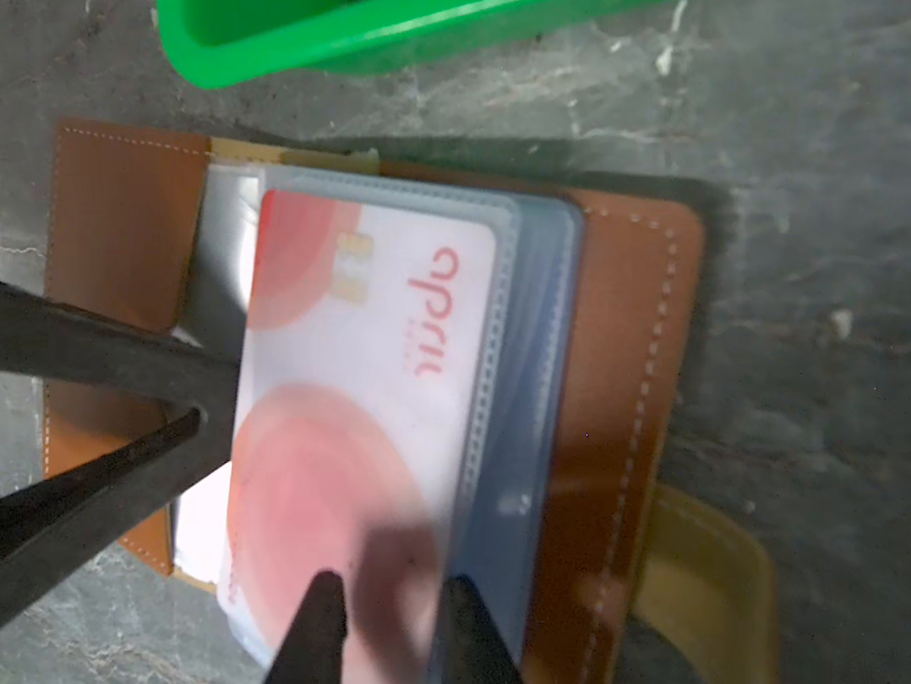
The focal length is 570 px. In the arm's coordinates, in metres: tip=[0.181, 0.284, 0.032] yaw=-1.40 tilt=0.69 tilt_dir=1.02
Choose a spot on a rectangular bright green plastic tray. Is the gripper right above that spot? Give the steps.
Rectangular bright green plastic tray: pixel (250, 15)
Going straight down, the gripper lands at: (388, 600)
Error right in the picture ≈ -0.020 m
Error up in the picture ≈ 0.091 m
Picture right, in the arm's axes = (cos(yaw), sin(yaw)) = (cos(-1.40), sin(-1.40)) = (0.170, -0.985)
Picture up, in the arm's axes = (-sin(yaw), cos(yaw)) = (0.985, 0.170)
Move = error right × picture right + error up × picture up = -0.020 × (0.170, -0.985) + 0.091 × (0.985, 0.170) = (0.086, 0.035) m
Goal = tip + move = (0.181, 0.284) + (0.086, 0.035) = (0.267, 0.319) m
Length of the move = √(0.086² + 0.035²) = 0.093 m
Lined up (within 0.02 m)? 0.093 ≥ 0.02, so no
